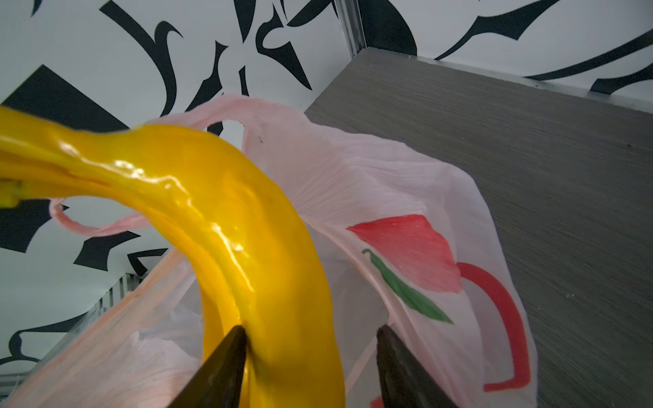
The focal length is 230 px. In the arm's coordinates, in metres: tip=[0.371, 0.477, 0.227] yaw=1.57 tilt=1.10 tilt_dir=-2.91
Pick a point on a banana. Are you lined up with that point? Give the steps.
Banana: at (247, 230)
Where the gripper would land if lowered straight down: (309, 336)
Error right in the image: about -0.002 m
Error up in the image: about 0.026 m
Image right, in the arm's axes = (cos(yaw), sin(yaw)) = (cos(1.57), sin(1.57)) = (0.001, 1.000)
Image up, in the arm's axes = (-sin(yaw), cos(yaw)) = (-1.000, 0.001)
Move = error right * image right + error up * image up = -0.002 * (0.001, 1.000) + 0.026 * (-1.000, 0.001) = (-0.026, -0.002) m
Goal = tip + move = (0.371, 0.477) + (-0.026, -0.002) = (0.345, 0.475) m
Length of the move = sqrt((-0.026)^2 + (-0.002)^2) = 0.026 m
Lined up (within 0.02 m)? 0.026 >= 0.02, so no
